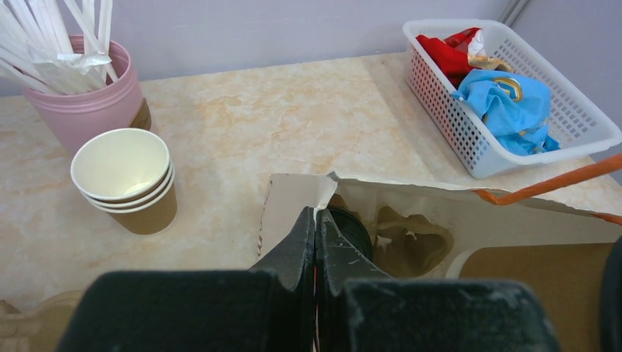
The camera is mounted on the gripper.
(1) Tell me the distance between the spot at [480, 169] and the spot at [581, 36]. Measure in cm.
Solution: About 43 cm.
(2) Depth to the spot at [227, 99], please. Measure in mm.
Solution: About 550 mm.
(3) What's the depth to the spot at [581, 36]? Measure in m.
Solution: About 0.66 m.
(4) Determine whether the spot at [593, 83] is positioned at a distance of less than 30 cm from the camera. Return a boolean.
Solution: False
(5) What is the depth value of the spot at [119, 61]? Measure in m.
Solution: About 0.37 m.
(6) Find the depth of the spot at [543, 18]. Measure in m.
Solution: About 0.72 m.
